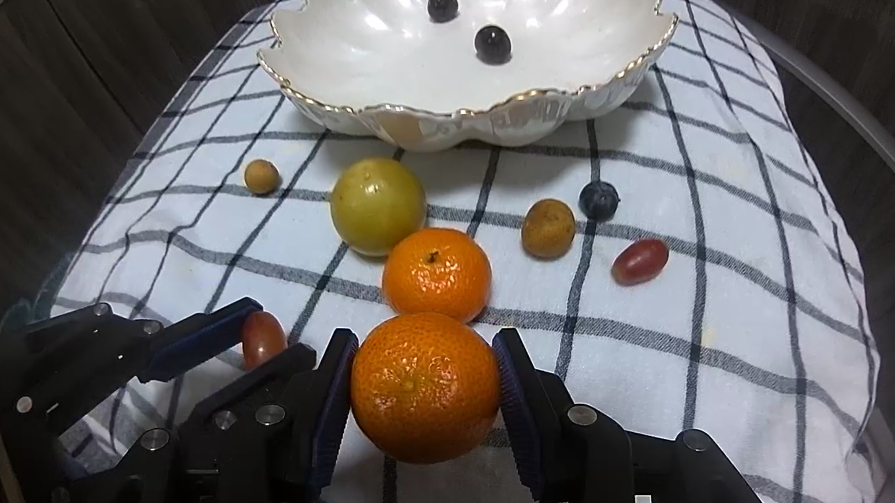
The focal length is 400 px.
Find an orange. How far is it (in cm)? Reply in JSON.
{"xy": [424, 377], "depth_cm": 9.3}
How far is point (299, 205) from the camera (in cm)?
23.8
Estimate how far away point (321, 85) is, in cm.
26.6
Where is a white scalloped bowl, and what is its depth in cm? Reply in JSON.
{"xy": [362, 59], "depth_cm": 30.5}
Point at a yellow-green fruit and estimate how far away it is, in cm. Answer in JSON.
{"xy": [377, 197], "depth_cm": 18.1}
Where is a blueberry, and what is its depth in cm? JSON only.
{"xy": [492, 44], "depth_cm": 26.0}
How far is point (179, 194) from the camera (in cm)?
26.8
